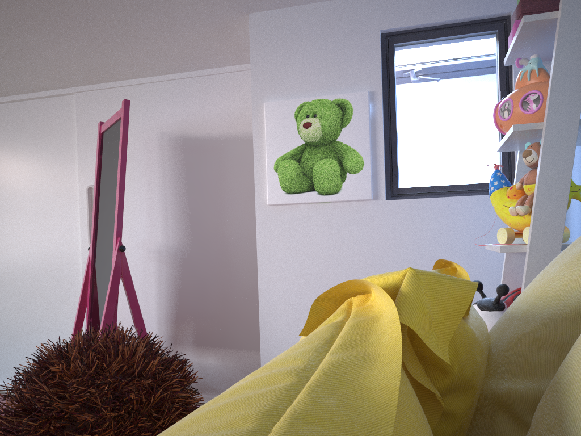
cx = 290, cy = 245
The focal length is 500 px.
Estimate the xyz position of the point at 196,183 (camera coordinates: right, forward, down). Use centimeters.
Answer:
(-50, 267, -33)

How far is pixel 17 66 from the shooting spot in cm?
265

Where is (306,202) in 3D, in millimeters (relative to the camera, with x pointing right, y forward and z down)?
(66, 2118, -182)

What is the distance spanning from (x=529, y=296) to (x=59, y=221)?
2847 millimetres

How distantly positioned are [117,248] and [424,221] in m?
1.27

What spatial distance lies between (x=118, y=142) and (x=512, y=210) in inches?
66.1

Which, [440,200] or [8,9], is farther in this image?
[8,9]

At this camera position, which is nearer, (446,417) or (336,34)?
(446,417)

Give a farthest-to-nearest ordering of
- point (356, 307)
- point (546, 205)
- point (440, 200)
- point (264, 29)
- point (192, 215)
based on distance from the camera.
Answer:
point (192, 215) → point (264, 29) → point (440, 200) → point (546, 205) → point (356, 307)

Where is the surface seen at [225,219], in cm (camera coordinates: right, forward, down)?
(-34, 263, -13)

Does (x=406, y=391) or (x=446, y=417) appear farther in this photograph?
(x=446, y=417)

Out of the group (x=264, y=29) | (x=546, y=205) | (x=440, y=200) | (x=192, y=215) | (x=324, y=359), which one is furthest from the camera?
(x=192, y=215)

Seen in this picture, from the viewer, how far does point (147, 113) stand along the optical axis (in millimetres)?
2741

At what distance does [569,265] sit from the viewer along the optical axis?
57cm

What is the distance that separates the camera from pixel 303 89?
6.99 feet

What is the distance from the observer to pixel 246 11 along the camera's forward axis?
7.13 ft

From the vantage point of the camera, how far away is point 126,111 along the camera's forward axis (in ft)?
7.12

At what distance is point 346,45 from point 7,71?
1869 mm

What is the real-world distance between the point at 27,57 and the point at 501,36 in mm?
2251

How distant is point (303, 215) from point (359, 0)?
908 mm

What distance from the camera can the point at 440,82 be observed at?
6.69 ft

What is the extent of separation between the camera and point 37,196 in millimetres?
2969

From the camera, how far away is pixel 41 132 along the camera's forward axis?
295cm
